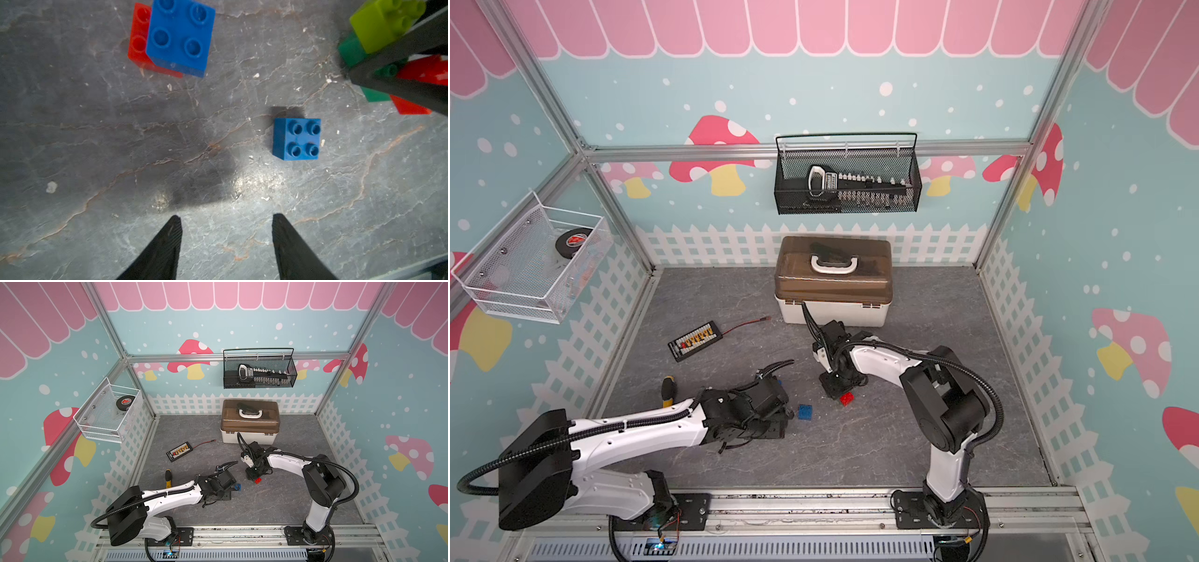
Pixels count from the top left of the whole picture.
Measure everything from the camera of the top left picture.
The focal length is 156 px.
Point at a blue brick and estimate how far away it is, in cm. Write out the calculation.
Position in the image: (297, 139)
Edges: (295, 160), (297, 118)
Span in the image = √((297 - 295)² + (160 - 118)²) = 42 px
Physical span ≈ 3.2 cm
Depth = focal length × physical span / span in the image = 156 × 3.2 / 42 = 11.9 cm
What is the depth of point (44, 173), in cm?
11.0
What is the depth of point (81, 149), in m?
0.113
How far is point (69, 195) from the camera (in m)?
0.114
